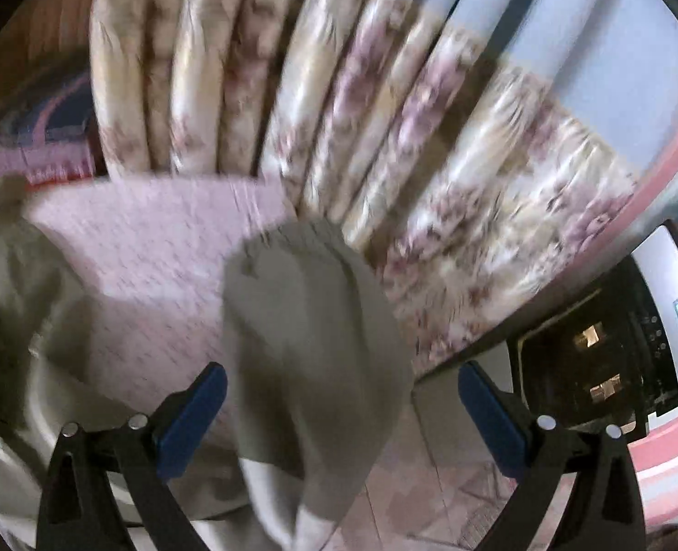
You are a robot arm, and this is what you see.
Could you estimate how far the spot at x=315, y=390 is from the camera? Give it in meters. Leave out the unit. 0.134
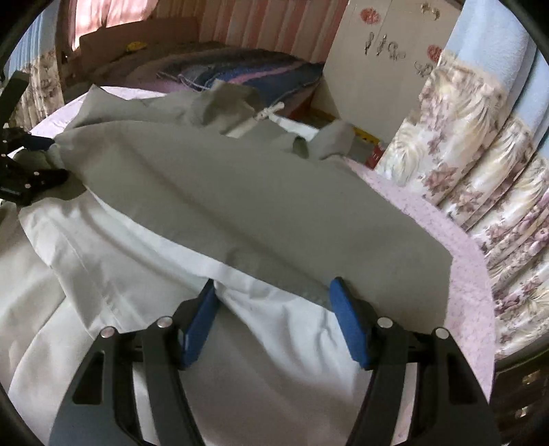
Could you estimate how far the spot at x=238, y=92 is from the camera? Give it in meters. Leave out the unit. 0.230
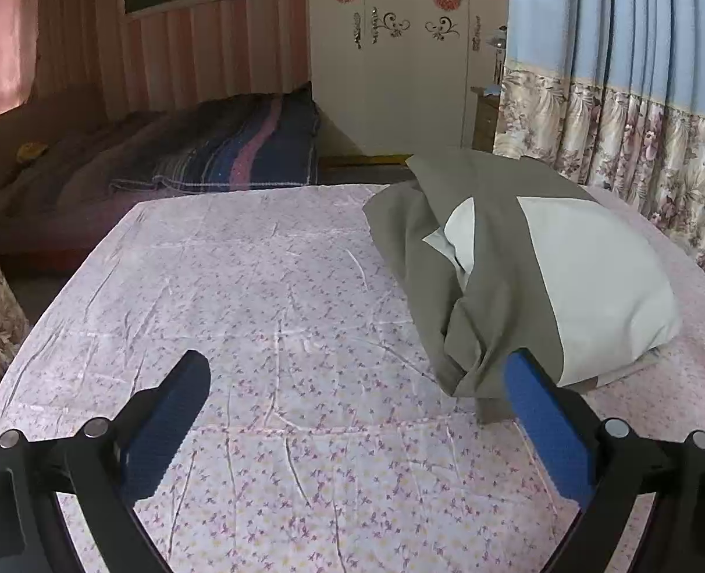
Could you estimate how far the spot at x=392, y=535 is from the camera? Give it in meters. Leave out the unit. 0.197
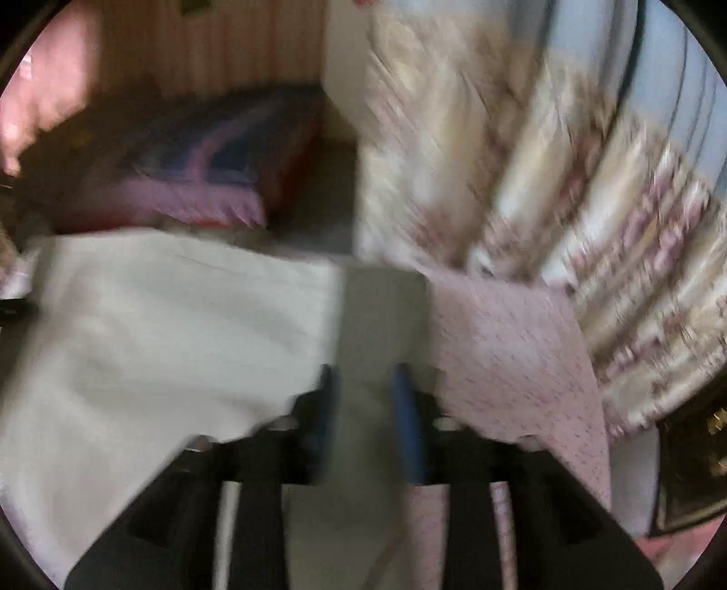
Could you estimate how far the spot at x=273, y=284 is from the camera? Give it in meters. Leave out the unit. 0.217
